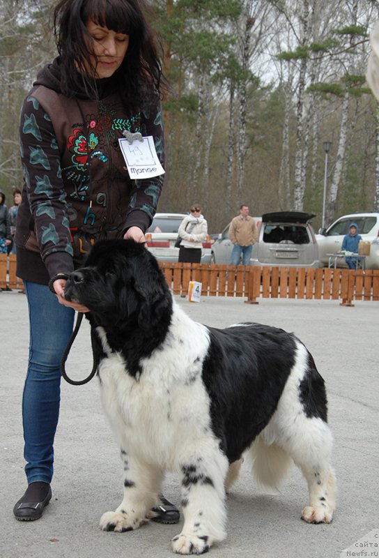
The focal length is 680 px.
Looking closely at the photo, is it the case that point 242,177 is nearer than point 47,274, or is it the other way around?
point 47,274

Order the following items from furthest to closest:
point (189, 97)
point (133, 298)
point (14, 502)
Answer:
point (189, 97)
point (14, 502)
point (133, 298)

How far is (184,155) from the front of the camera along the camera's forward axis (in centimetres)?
3662

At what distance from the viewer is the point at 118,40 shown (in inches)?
127

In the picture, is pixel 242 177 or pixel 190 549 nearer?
pixel 190 549

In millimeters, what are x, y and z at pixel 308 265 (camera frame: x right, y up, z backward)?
(3115, 354, -17625)

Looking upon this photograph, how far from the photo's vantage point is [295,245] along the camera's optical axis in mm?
17531

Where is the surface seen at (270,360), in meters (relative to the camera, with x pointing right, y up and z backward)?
(0.42, -0.42, -3.48)

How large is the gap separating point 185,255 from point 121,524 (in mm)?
12110

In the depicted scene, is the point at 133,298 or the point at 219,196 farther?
the point at 219,196

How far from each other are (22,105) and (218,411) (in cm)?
175

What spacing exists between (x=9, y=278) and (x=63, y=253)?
12.4 m

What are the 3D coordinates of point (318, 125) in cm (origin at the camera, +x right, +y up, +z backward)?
(895, 1069, -4706)

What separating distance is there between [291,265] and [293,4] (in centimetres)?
2199

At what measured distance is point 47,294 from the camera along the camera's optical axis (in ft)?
11.1

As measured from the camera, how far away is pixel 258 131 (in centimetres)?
4822

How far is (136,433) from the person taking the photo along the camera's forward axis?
3.03m

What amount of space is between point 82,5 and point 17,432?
2.99 m

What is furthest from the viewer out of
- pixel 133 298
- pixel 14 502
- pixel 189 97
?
pixel 189 97

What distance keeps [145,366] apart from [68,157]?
112 cm

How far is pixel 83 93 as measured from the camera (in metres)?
3.29

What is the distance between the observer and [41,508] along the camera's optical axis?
131 inches

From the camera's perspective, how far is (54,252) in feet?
10.3
